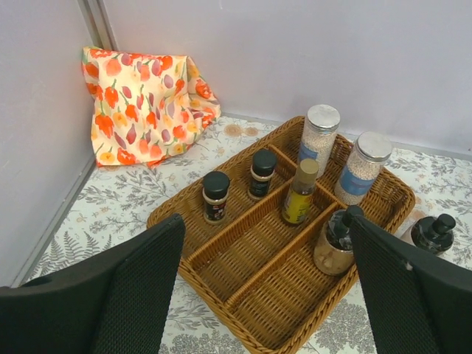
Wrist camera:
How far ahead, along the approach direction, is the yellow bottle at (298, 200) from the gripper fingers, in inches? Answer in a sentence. The forward distance from the fingertips along the approach axis to the yellow bottle at (298, 200) is 9 in.
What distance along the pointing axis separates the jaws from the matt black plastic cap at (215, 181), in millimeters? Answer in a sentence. The approach-axis offset between the TCP and the matt black plastic cap at (215, 181) is 229 mm.
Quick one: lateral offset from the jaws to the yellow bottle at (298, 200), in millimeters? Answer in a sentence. The left/right displacement of the yellow bottle at (298, 200) relative to the tool tip is 42 mm to the right.
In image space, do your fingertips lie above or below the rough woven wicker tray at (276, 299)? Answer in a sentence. The fingertips appear above the rough woven wicker tray at (276, 299) in the image.
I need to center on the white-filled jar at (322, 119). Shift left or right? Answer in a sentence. In this image, the white-filled jar at (322, 119) sits on the gripper's right.
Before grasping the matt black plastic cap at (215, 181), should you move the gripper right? no
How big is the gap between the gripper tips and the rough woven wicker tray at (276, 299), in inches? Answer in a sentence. Distance from the claw tips to the rough woven wicker tray at (276, 299) is estimated at 15 in.
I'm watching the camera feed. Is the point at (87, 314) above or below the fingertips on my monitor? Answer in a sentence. The point at (87, 314) appears below the fingertips in the image.
